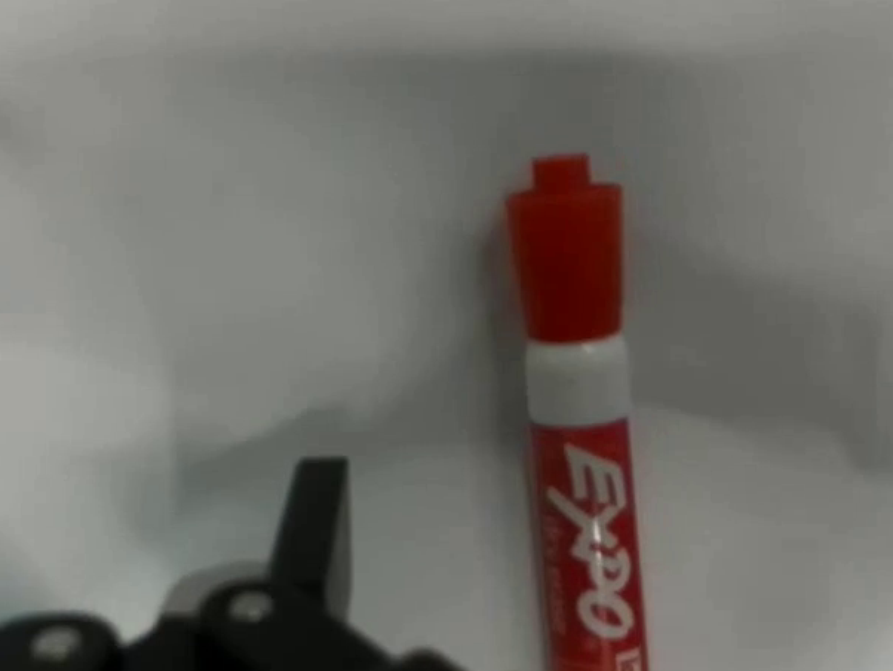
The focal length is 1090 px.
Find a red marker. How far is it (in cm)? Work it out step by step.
Location: (561, 214)
Edge pixels: (529, 454), (630, 448)
Size in the image = √((630 - 529)² + (454 - 448)²) = 101 px
Real size ≈ 1.6 cm
Depth = focal length × real size / size in the image = 1090 × 1.6 / 101 = 17.3 cm
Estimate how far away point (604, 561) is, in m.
0.174
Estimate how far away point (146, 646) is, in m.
0.118
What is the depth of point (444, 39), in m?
0.173
